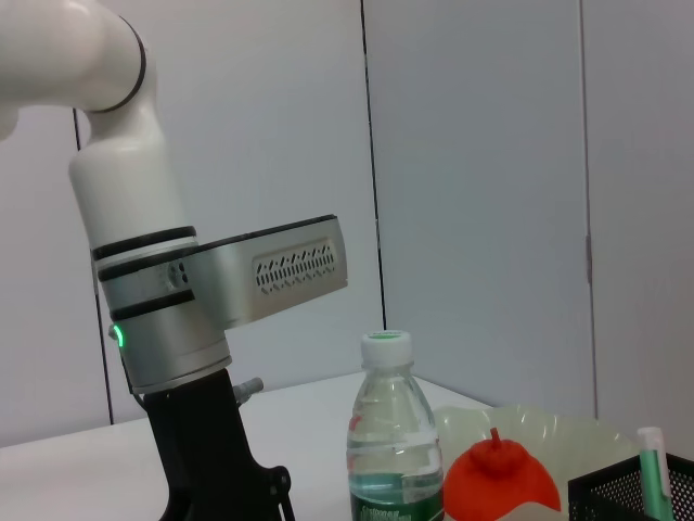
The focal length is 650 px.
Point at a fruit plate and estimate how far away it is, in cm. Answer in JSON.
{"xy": [575, 447], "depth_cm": 57.3}
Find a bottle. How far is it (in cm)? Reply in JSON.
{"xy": [394, 453], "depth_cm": 39.5}
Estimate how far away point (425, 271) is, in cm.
90.6
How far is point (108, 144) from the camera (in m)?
0.366
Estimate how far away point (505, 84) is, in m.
0.722
